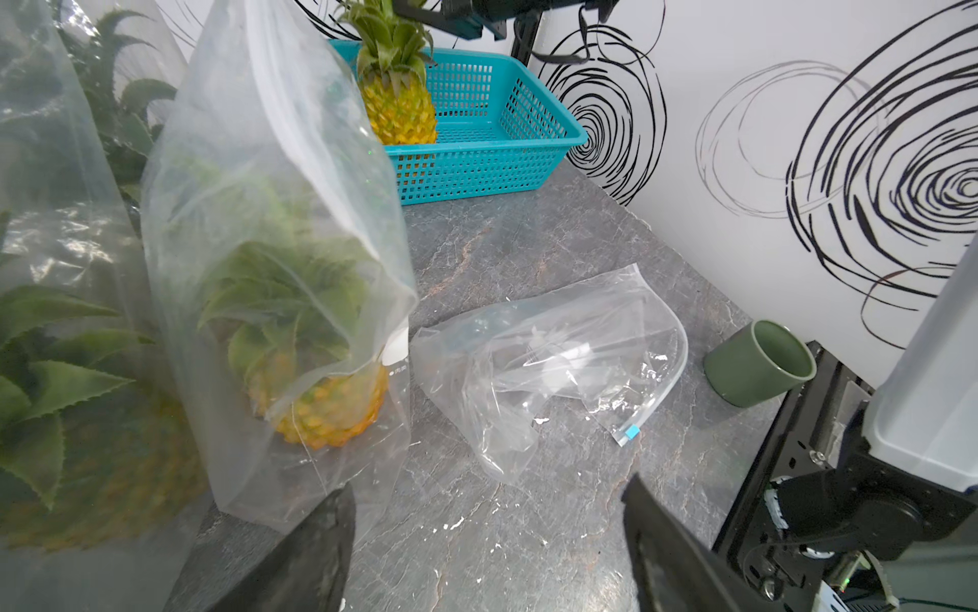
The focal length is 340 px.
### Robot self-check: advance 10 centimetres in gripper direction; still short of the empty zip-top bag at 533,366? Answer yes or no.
Yes.

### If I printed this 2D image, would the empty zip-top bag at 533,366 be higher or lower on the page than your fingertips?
Higher.

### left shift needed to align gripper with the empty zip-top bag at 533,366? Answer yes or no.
No.

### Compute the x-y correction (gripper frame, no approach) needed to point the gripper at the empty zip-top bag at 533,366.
Right: 5.6 centimetres / down: 14.9 centimetres.

